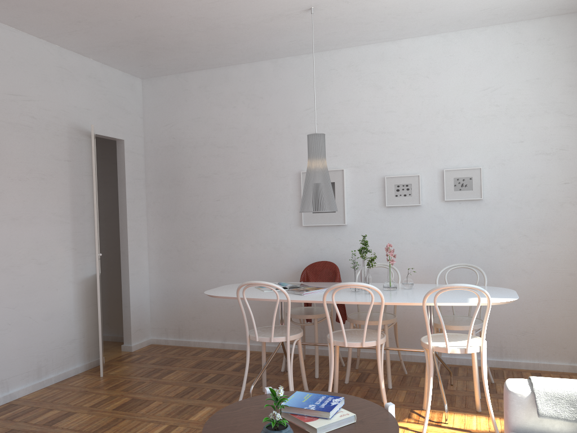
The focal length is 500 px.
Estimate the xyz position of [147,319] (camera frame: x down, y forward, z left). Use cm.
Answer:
(103, 546, 154)

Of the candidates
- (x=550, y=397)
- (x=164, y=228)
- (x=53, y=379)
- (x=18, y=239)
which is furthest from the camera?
(x=164, y=228)

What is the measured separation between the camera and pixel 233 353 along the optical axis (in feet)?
16.4

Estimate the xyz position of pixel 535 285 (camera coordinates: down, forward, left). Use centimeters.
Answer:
(50, 417, -206)

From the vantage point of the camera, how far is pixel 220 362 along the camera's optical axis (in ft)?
15.4

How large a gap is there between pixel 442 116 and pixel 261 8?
5.95 feet

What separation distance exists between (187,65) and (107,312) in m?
2.89

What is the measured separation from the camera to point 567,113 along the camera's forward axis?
4.06 metres

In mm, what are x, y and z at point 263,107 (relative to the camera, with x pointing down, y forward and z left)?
(-1170, 4987, 250)

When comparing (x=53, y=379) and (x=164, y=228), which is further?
(x=164, y=228)

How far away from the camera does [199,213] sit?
17.3ft

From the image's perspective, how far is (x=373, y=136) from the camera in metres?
4.61

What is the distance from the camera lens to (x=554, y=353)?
413 centimetres

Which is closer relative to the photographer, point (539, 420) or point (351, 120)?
point (539, 420)

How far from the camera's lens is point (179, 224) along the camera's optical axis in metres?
5.36

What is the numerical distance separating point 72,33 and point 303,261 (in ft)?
9.29

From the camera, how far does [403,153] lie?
4520 mm

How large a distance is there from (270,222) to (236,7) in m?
2.05

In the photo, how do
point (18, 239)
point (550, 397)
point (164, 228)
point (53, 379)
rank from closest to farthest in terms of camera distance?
point (550, 397) → point (18, 239) → point (53, 379) → point (164, 228)

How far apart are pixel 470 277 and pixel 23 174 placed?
3.82 m

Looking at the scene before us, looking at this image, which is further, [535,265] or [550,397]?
[535,265]

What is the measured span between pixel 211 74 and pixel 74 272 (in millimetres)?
2386

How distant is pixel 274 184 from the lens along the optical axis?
195 inches
